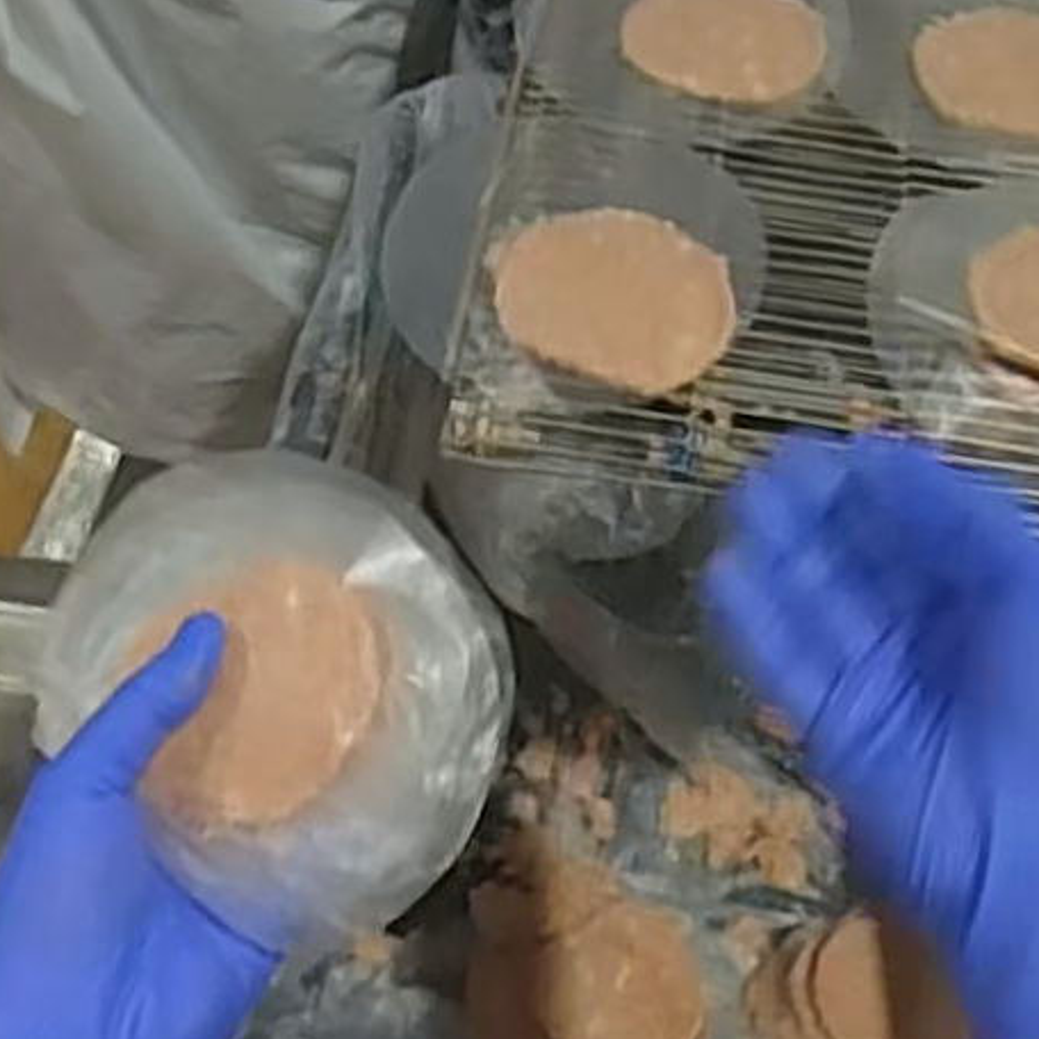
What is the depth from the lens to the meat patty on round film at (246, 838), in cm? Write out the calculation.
Opposite edges: (105, 519), (467, 845)
True size parallel to the image plane ≈ 13.7 cm
Size in pixels = √((467 − 105)² + (845 − 519)²) = 487 px
Focal length ≈ 1500 px
Depth = focal length × true size ÷ size in pixels = 1500 × 13.7 ÷ 487 = 42.2 cm
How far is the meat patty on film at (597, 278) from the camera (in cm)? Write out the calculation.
Opposite edges: (380, 264), (765, 264)
True size parallel to the image plane ≈ 12.5 cm
Size in pixels = 765 − 380 = 385 px
Depth = focal length × true size ÷ size in pixels = 1500 × 12.5 ÷ 385 = 48.7 cm
